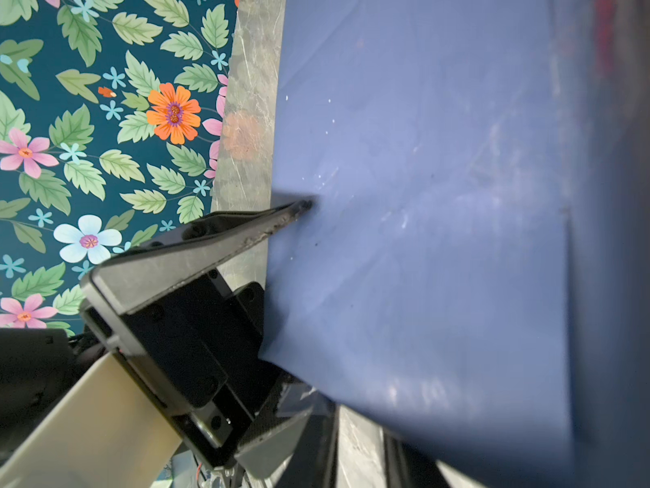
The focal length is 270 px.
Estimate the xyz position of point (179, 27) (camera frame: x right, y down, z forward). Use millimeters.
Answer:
(-277, -393, 556)

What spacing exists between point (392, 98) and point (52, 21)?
66.9cm

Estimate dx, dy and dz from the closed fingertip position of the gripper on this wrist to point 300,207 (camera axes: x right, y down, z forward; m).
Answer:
(-0.020, -0.062, 0.015)

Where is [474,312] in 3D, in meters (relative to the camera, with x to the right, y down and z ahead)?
(0.029, 0.012, 0.049)

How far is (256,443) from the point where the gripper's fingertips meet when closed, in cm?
6.4

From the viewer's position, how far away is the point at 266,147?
36.2cm

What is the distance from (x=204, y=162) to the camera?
0.635 meters

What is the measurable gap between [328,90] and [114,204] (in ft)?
2.043

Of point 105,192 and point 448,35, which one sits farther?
point 105,192

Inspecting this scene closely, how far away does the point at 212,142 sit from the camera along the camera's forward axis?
63.1cm

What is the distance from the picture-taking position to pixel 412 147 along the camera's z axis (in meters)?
0.066

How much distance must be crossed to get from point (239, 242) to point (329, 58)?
0.075 metres

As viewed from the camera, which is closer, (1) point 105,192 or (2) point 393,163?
(2) point 393,163

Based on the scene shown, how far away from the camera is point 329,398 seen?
0.273 ft

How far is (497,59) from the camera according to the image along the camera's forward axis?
4.8 centimetres

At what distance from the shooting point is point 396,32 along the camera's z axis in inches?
2.86

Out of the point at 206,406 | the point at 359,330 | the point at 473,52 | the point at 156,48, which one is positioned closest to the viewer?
the point at 473,52

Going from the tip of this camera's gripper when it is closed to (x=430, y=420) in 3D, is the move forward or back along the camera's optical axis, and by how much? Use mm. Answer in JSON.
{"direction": "back", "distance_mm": 39}

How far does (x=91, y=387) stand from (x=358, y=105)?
0.143 m

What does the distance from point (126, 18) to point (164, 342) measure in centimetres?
63.2

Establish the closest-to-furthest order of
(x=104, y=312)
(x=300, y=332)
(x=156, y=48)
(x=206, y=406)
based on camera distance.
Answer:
(x=300, y=332) < (x=104, y=312) < (x=206, y=406) < (x=156, y=48)

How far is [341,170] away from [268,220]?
34 millimetres

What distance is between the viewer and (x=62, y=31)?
1.604 ft

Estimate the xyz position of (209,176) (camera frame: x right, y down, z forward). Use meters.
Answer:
(-0.253, -0.144, 0.646)

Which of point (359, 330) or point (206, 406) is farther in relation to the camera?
point (206, 406)

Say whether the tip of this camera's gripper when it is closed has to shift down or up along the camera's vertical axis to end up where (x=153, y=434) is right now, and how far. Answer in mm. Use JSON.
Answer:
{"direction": "down", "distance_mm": 30}

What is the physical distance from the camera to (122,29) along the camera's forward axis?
520 mm
